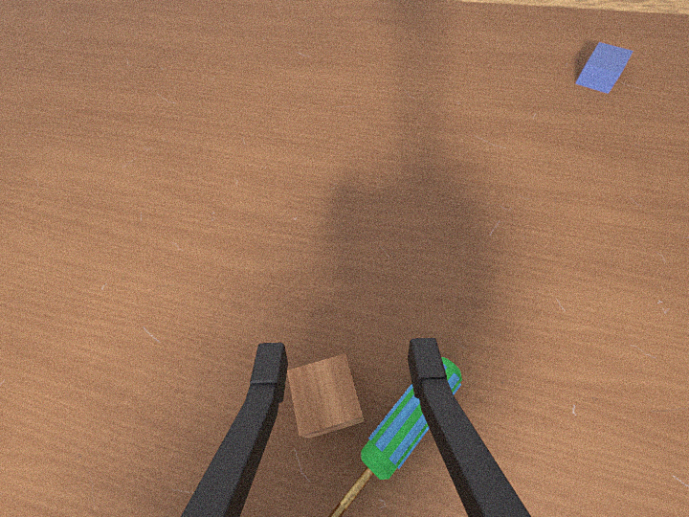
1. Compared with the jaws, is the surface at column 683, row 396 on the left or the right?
right
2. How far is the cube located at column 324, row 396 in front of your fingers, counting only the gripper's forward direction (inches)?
approximately 0.7 in
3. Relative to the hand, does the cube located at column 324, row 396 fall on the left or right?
left
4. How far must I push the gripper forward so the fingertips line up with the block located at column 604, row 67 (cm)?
approximately 25.5 cm
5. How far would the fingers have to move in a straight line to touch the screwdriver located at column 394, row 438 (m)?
approximately 0.081 m
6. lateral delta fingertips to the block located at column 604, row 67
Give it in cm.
22.8 cm to the right
